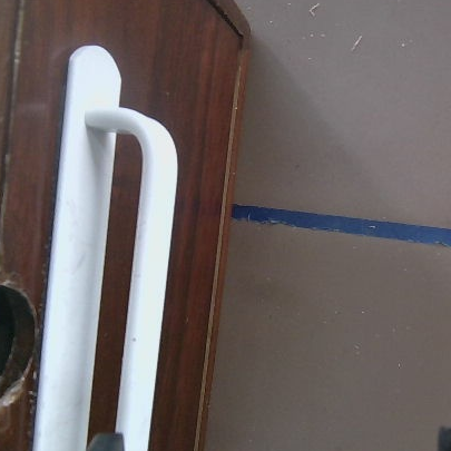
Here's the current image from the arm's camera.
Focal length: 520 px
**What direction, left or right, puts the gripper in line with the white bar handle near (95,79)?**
Left.

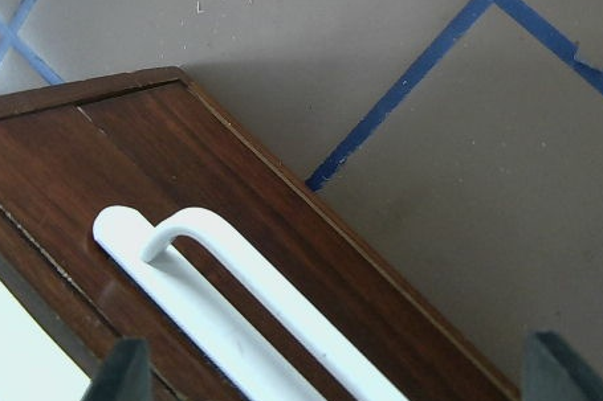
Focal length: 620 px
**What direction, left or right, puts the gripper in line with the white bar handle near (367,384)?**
Right.

